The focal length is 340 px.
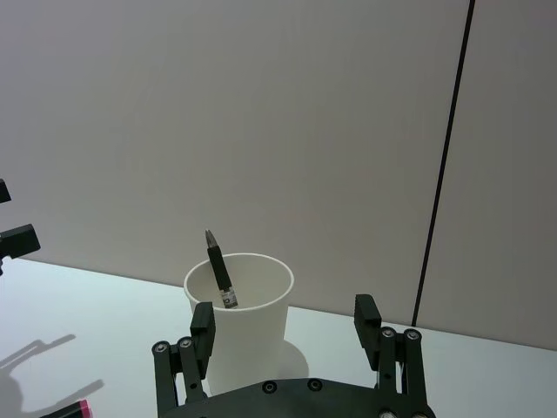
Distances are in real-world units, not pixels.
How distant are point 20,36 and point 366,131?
1.395ft

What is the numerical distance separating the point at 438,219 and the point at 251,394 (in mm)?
308

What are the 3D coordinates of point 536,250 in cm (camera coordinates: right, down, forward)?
(25.7, 4.1, 33.5)

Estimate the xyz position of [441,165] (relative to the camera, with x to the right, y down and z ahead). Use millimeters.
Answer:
(162, -42, 334)

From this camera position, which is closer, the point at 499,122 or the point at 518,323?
the point at 499,122

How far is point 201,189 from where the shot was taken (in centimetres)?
41.8

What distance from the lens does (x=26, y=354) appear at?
0.362 metres

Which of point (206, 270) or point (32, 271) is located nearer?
point (206, 270)

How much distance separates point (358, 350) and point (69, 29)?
48.6 centimetres

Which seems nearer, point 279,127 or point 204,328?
point 204,328

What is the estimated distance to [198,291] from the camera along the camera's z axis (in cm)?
29.5

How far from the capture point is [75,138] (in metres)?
0.442

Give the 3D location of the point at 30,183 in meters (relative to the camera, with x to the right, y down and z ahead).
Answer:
(-0.354, -0.037, 0.490)

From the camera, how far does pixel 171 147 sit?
0.410 metres

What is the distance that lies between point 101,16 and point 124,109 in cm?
9.9

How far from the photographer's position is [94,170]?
0.452 meters

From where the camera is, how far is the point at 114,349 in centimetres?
36.6

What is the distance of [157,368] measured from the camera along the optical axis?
0.429ft

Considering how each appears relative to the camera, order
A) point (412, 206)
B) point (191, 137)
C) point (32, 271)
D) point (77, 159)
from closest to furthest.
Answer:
point (412, 206), point (191, 137), point (77, 159), point (32, 271)

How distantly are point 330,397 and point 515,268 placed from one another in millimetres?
335

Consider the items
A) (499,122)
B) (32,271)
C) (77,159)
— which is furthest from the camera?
(32,271)

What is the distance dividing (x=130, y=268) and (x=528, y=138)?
49.9 centimetres

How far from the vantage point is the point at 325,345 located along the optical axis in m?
0.373
